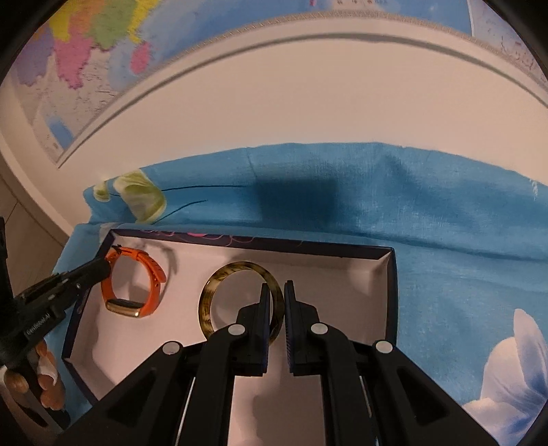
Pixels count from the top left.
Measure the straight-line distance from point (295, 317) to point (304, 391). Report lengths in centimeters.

6.4

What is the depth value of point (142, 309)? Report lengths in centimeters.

14.2

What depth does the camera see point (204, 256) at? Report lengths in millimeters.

169

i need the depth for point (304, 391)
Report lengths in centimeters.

10.2

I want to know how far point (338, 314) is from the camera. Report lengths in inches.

4.9

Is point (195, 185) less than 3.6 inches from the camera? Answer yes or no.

No

